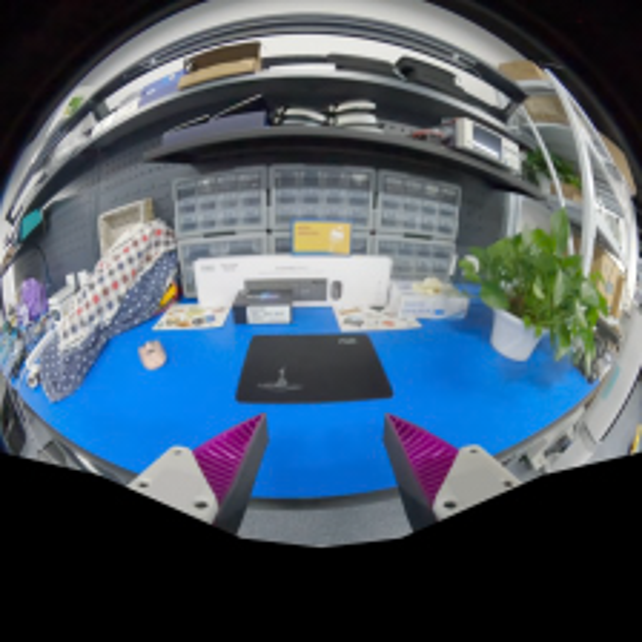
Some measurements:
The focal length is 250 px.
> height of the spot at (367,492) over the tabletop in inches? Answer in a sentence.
Its height is 0.0 in.
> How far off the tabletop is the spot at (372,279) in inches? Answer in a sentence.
Its height is 3.2 in.
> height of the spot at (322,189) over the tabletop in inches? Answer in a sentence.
Its height is 12.6 in.
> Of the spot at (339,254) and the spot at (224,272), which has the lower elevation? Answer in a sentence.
It's the spot at (224,272).
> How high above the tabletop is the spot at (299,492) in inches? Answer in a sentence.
It's 0.0 in up.
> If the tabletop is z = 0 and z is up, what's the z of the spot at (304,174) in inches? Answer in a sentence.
It's 14.3 in up.
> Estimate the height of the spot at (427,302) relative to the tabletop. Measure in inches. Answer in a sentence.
Its height is 2.0 in.
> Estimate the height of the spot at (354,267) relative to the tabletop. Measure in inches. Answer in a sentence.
It's 4.6 in up.
